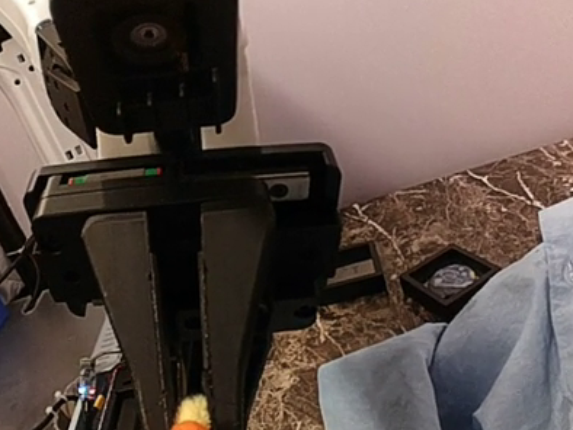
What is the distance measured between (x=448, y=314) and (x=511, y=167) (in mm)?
309

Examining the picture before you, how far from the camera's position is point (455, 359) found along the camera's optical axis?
24.4 centimetres

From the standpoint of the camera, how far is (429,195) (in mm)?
618

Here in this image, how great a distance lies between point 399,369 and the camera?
250mm

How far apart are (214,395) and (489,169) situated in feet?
1.97

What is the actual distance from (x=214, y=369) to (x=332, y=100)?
557 mm

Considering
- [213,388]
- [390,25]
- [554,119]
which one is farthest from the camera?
[554,119]

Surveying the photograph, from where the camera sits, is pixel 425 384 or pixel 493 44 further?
pixel 493 44

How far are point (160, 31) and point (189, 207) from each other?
57 mm

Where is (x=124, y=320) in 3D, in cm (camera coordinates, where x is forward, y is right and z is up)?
(11.7, -4.0, -2.6)

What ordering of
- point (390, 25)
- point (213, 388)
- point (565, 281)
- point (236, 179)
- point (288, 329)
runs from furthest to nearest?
point (390, 25) > point (565, 281) > point (288, 329) > point (236, 179) > point (213, 388)

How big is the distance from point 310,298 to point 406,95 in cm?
52.5

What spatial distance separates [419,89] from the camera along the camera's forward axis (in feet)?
2.10

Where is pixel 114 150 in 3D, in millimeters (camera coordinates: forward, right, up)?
(152, -55, 21)

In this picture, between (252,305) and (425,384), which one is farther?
(425,384)

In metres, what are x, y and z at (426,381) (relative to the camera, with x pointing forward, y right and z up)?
(0.230, 0.069, -0.082)

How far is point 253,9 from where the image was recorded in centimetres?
58.0

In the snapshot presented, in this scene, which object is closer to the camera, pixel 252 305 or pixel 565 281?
pixel 252 305

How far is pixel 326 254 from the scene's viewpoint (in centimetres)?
16.7

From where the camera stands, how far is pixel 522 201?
53.5 centimetres

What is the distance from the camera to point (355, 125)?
65.0 centimetres

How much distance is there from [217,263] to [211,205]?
17 mm

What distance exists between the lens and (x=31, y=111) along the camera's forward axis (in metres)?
0.41
